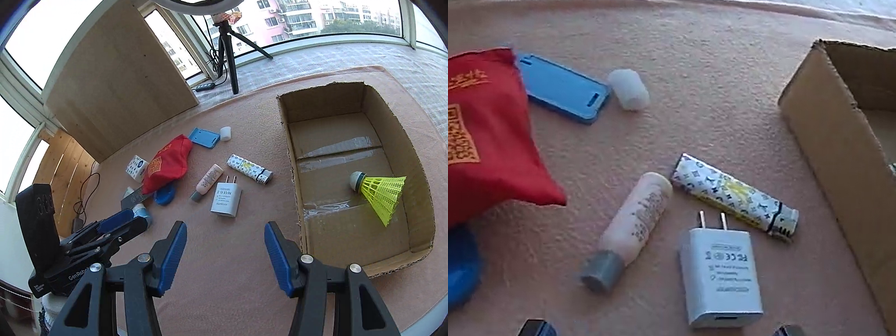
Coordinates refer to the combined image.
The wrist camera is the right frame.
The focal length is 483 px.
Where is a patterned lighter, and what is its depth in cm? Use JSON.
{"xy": [736, 200], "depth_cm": 28.2}
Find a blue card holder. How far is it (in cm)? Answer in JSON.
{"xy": [564, 86], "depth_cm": 29.8}
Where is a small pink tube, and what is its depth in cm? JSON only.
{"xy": [634, 219], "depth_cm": 24.1}
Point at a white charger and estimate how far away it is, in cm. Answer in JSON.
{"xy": [720, 278], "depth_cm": 23.4}
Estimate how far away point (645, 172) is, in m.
0.286
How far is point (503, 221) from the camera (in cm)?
23.9
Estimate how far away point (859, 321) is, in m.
0.272
